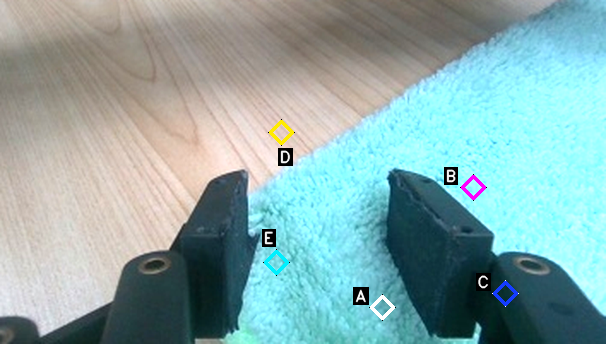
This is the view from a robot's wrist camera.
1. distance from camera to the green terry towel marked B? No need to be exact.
103 mm
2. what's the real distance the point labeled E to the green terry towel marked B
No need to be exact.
57 mm
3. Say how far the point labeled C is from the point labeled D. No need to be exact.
91 mm
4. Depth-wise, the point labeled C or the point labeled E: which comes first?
the point labeled C
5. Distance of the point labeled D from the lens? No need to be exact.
135 mm
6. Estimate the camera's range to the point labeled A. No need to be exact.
85 mm
